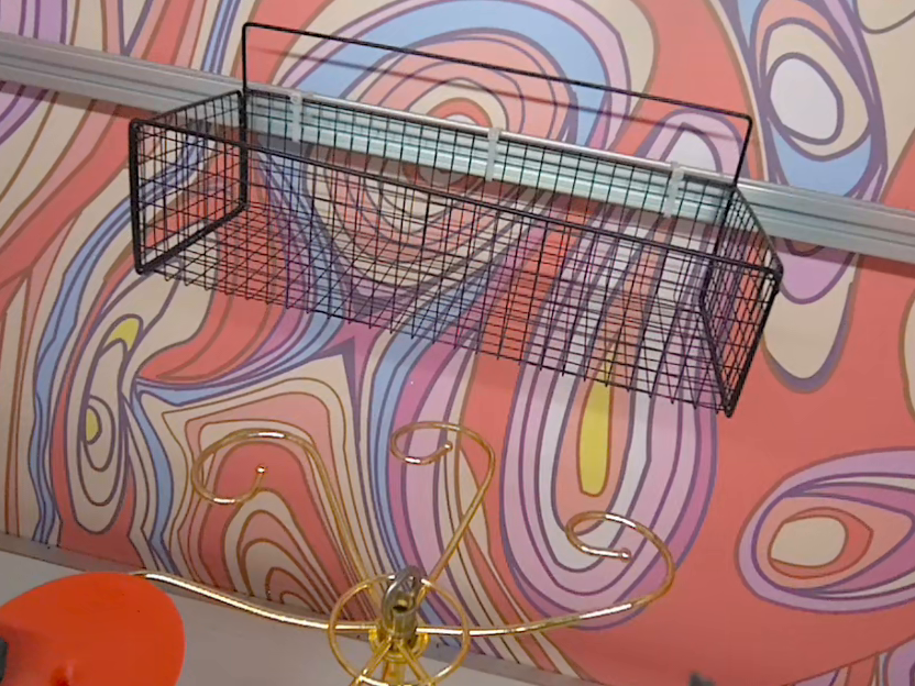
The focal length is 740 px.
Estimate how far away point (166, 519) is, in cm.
74.8
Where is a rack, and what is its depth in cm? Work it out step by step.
Location: (554, 254)
Edges: (424, 336), (489, 64)
Size in pixels = √((489 − 424)² + (336 − 64)²) = 280 px
Physical size ≈ 21.8 cm
Depth = focal length × physical size ÷ size in pixels = 740 × 21.8 ÷ 280 = 57.6 cm
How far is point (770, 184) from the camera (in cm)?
54.9
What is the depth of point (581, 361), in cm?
63.6
